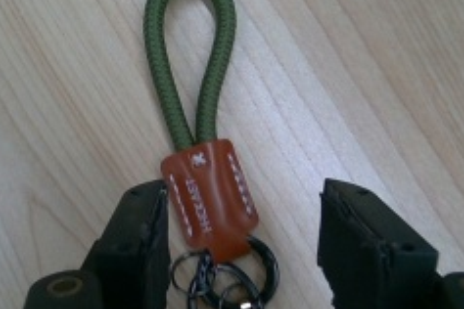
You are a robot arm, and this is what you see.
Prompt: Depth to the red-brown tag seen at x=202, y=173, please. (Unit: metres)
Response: around 0.14 metres

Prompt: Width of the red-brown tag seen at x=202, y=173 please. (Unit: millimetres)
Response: around 25 millimetres

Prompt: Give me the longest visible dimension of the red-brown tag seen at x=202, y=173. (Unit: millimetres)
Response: around 39 millimetres

